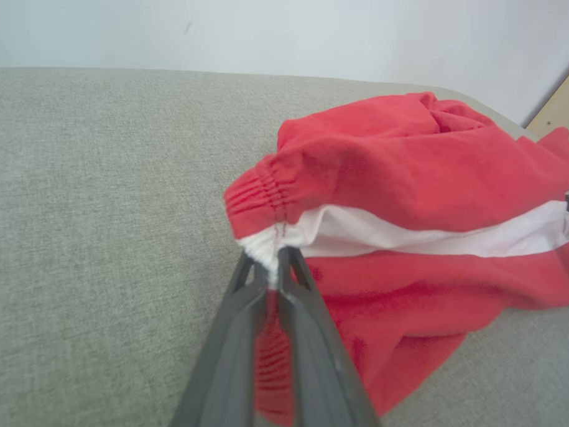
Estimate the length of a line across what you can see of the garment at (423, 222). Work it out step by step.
Real span ≈ 15.8 cm
Edges: (355, 102), (482, 327)
Span in the image = √((482 − 355)² + (327 − 102)²) = 258 px
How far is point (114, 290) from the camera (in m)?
0.127
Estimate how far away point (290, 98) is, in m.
0.319
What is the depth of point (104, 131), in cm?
19.8
